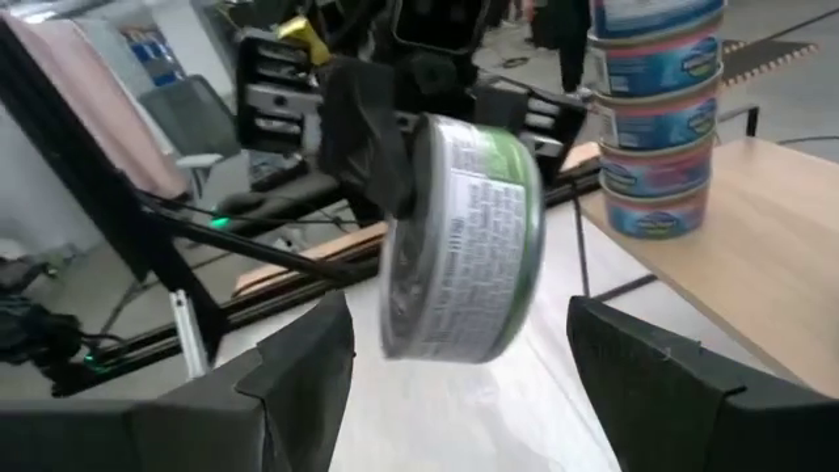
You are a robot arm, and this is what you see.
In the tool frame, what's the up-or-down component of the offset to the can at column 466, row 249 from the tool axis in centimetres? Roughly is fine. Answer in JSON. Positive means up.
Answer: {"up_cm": 1}
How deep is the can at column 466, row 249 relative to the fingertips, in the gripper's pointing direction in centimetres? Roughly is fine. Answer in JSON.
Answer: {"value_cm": 2}
